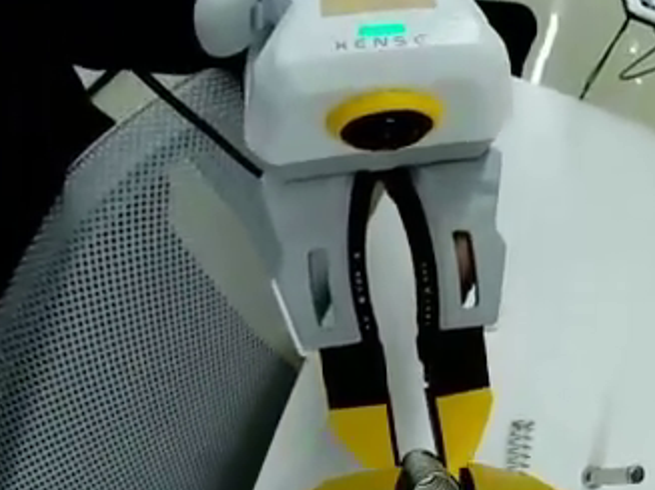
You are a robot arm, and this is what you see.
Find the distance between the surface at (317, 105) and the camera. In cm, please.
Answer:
Around 8.5 cm
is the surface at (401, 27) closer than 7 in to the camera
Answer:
Yes
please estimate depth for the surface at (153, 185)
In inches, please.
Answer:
Around 7.9 in
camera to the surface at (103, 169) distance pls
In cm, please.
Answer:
Around 18.0 cm
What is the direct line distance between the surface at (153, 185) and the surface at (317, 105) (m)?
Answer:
Around 0.146 m
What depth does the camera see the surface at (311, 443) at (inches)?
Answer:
Around 9.9 in
